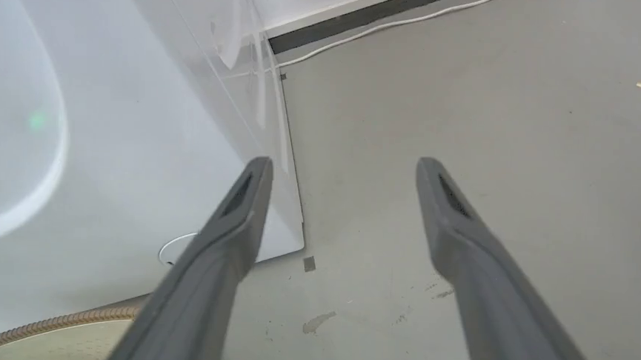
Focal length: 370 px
1. Of the two, point x=12, y=278 and the washing machine at x=84, y=70, which one is farther back? Answer none if you can't see it.
point x=12, y=278
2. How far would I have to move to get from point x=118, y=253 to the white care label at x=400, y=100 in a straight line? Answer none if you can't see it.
none
3. Point to the basket, then give the depth in centimeters. Answer none if you can't see it.
x=32, y=358, 43.9cm
